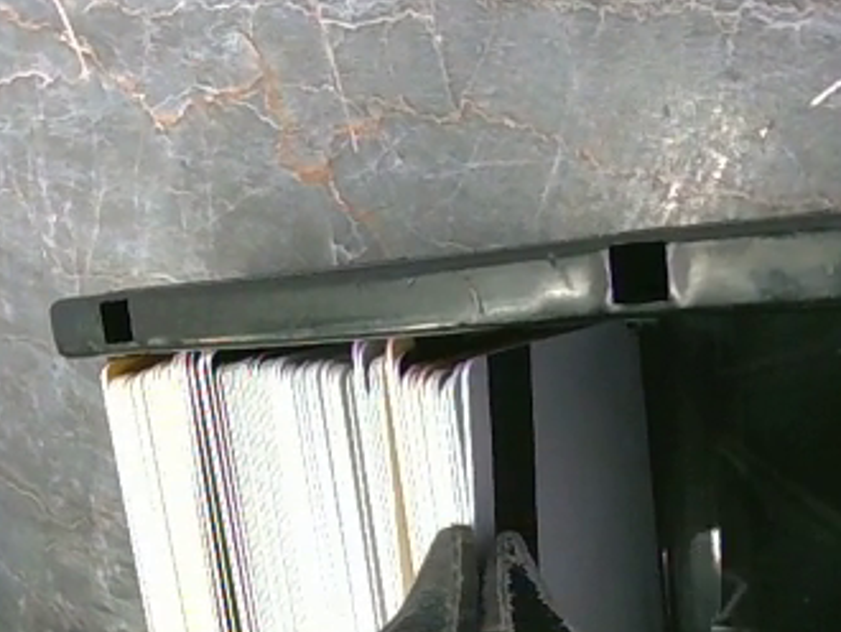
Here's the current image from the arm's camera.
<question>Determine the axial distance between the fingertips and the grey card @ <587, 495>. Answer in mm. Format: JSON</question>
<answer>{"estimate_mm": 22}</answer>
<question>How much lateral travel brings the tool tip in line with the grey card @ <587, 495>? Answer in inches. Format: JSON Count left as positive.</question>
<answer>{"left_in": -0.8}</answer>
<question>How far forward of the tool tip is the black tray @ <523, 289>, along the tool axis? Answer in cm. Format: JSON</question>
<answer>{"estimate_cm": 1.2}</answer>
